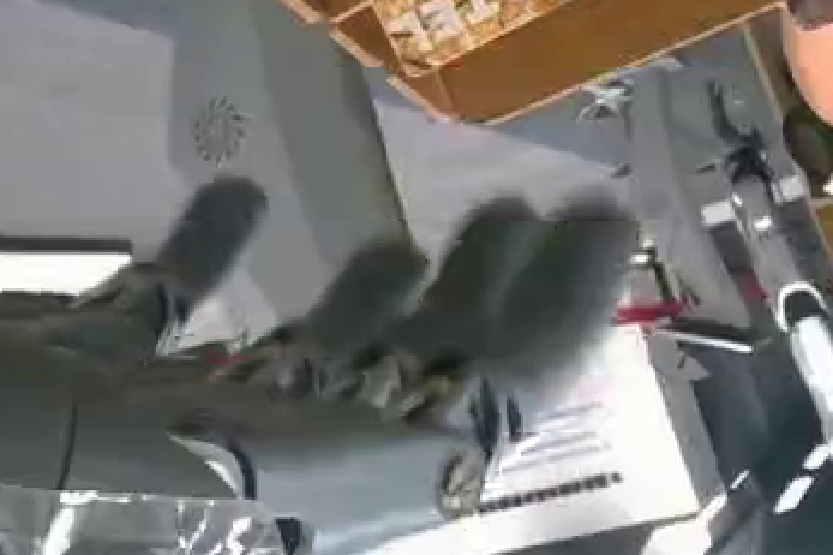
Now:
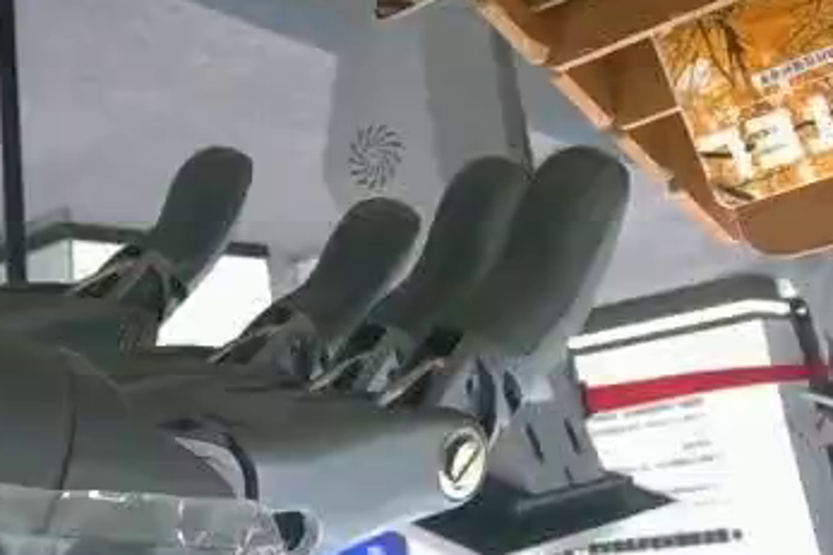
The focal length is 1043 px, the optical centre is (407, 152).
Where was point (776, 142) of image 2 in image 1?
[444, 20]
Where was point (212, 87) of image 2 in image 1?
[55, 82]
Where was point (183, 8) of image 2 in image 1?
[16, 2]
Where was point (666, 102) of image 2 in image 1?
out of view
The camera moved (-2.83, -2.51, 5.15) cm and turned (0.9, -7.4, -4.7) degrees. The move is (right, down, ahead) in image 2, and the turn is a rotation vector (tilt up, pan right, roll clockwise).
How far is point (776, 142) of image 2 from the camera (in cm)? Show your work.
Same point in image 1: (444, 20)
Lens distortion: small
Without the rotation = (444, 20) rotated by (-0.9, 7.4, 4.7) degrees = (590, 44)
Parallax in x = 590 - 776 = -186 px
Pixels from centre = 590 - 407 = 183 px
Depth = (focal length · move right - pixels from centre · move ahead) / parallax = (1043 · (-2.83) - 183 · 5.15) / (-186) = (-2951.69 - 942.45) / (-186) = -3894.14 / (-186) = 20.9 cm
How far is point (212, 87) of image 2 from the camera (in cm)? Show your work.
Same point in image 1: (55, 82)
Lens distortion: small
Without the rotation = (55, 82) rotated by (-0.9, 7.4, 4.7) degrees = (206, 78)
Parallax in y = 78 - 87 = -9 px, too small to triangulate
Estimated depth ≈ 237.8 cm
